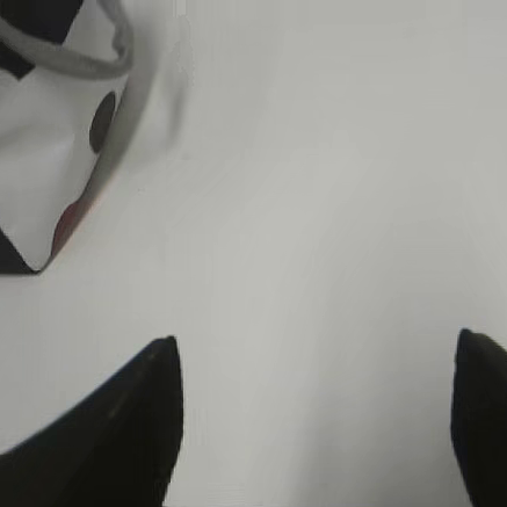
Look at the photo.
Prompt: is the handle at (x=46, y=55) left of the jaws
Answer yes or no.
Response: Yes

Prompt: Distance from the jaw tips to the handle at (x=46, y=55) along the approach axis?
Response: 10 inches

